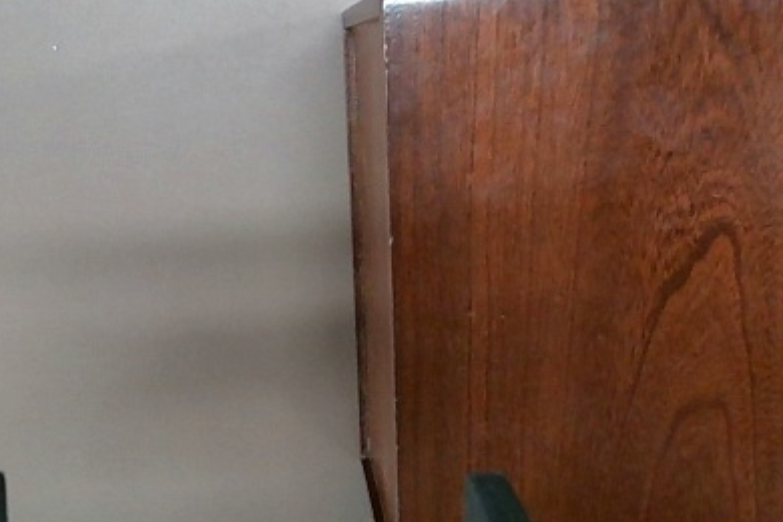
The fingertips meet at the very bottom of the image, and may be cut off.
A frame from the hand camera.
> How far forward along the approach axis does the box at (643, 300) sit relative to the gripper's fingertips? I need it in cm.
about 20.3 cm
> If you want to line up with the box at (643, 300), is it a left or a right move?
right
